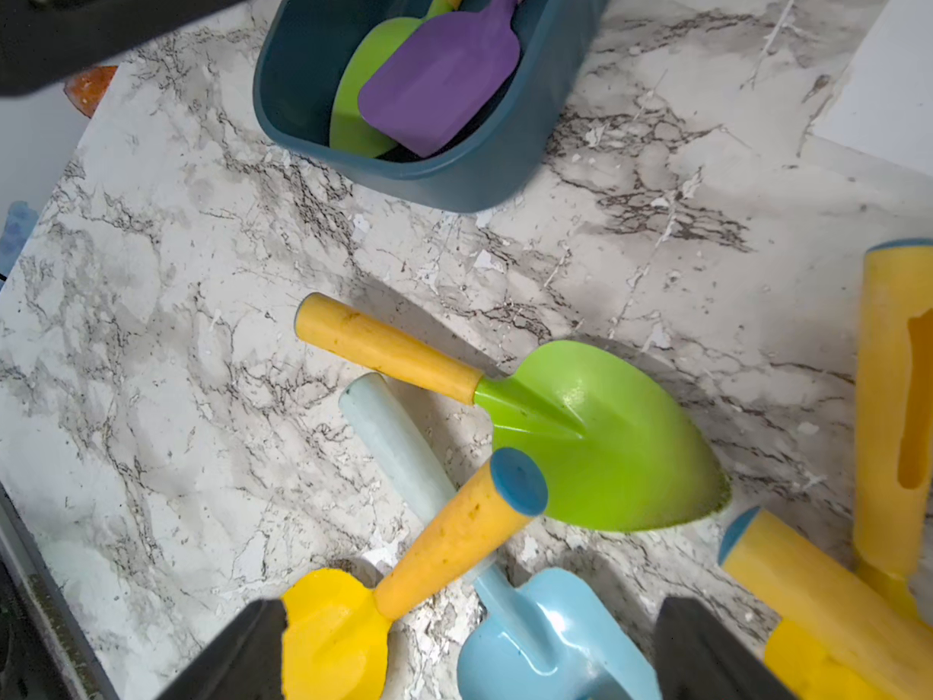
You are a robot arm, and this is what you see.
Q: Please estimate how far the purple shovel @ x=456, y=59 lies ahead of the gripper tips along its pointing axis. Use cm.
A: 23.8
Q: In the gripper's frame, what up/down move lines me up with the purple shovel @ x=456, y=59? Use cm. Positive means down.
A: -9.2
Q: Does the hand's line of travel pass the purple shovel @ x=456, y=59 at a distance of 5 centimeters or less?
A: no
